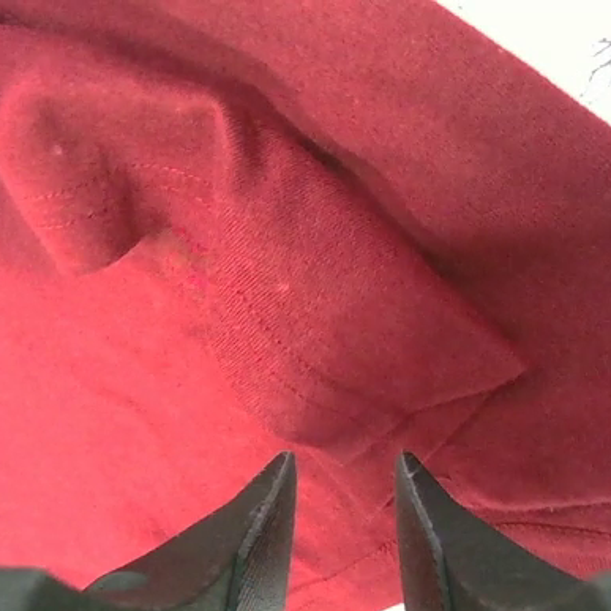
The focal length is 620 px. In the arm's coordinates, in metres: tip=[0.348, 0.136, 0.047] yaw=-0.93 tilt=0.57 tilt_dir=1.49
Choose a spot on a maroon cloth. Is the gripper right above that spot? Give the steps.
Maroon cloth: pixel (168, 243)
Going straight down, the gripper lands at: (358, 447)
Offset right in the picture ≈ -0.071 m
Offset up in the picture ≈ 0.037 m
Picture right, in the arm's axes = (cos(yaw), sin(yaw)) = (cos(-0.93), sin(-0.93)) = (0.598, -0.802)
Picture up, in the arm's axes = (-sin(yaw), cos(yaw)) = (0.802, 0.598)
Move = offset right × picture right + offset up × picture up = -0.071 × (0.598, -0.802) + 0.037 × (0.802, 0.598) = (-0.013, 0.079) m
Goal = tip + move = (0.348, 0.136) + (-0.013, 0.079) = (0.335, 0.215) m
Length of the move = √((-0.013)² + 0.079²) = 0.080 m
Lined up (within 0.02 m)? 0.080 ≥ 0.02, so no
